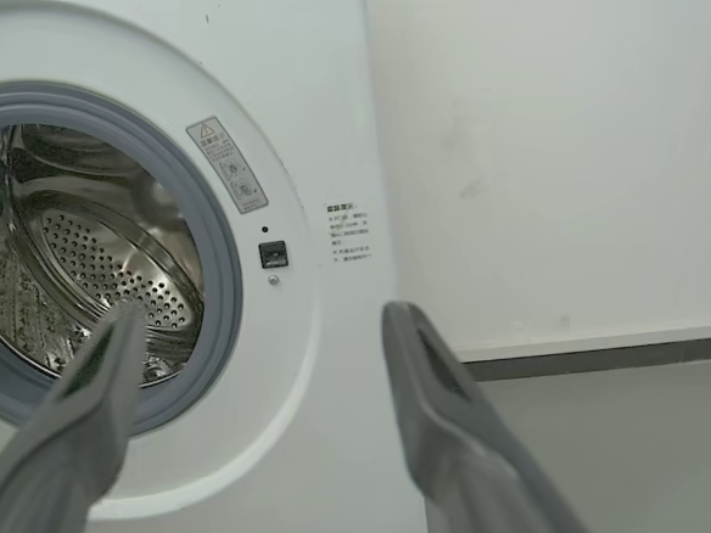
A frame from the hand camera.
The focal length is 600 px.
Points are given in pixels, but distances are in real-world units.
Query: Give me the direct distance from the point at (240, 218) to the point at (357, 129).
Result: 4.7 in
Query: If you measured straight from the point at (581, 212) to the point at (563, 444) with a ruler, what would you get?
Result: 15.3 in
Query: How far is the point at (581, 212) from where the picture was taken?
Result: 43.0 in
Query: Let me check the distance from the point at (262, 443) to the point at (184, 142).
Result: 10.8 in
